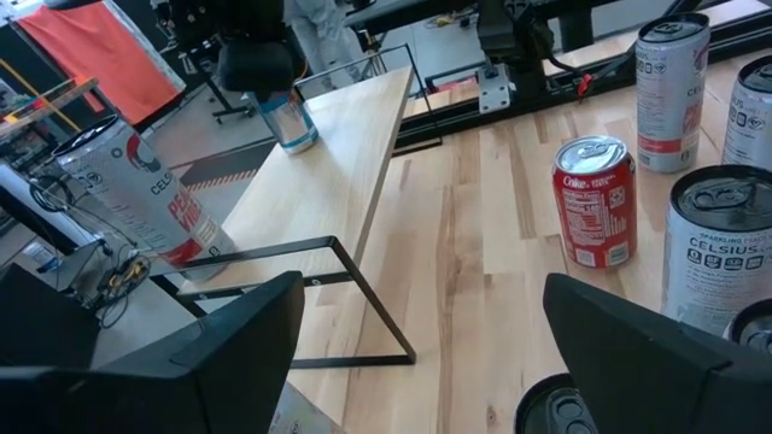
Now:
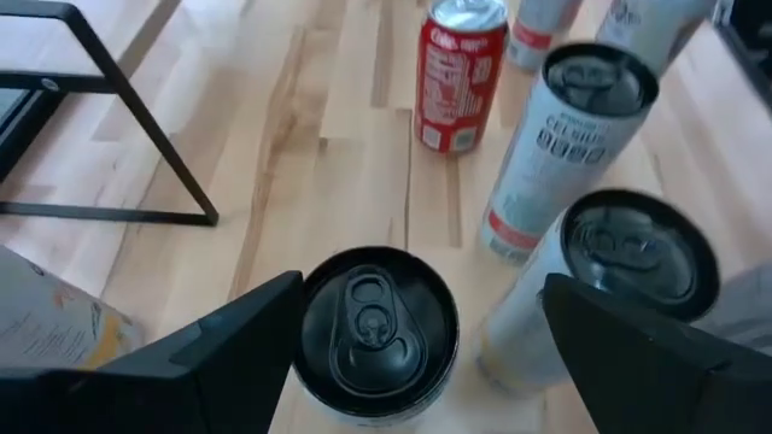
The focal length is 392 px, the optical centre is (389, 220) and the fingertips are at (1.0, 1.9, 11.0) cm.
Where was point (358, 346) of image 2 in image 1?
out of view
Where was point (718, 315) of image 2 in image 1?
out of view
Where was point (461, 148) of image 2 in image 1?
[617, 262]
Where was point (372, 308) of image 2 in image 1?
[577, 423]
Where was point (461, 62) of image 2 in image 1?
[595, 196]
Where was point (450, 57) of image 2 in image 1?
[585, 194]
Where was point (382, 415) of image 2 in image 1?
out of view
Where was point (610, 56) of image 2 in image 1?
[737, 173]
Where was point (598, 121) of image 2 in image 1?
[742, 236]
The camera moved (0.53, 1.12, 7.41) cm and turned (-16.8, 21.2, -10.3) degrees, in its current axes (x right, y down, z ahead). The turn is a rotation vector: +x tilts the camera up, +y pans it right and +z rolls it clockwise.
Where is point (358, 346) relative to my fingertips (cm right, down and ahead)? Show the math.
Same point in image 1: out of view, so can't triangulate
Depth ≈ 11.9 cm
Right of the camera = (x - centre x) * depth / focal length = (358 - 389) * 11.9 / 392 = -0.9 cm
Down from the camera = (y - centre y) * depth / focal length = (346 - 220) * 11.9 / 392 = 3.8 cm
Offset = (right, down, depth) - fingertips = (-0.9, 3.8, 11.9) - (1.0, 1.9, 11.0) = (-1.9, 1.9, 0.9) cm
Between the fingers? no
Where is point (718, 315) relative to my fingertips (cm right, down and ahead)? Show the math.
Same point in image 1: out of view, so can't triangulate
Depth ≈ 20.1 cm
Right of the camera ≈ 17.1 cm
Down from the camera ≈ 4.9 cm
Offset = (right, down, depth) - fingertips = (17.1, 4.9, 20.1) - (1.0, 1.9, 11.0) = (16.1, 3.0, 9.1) cm
Between the fingers? no
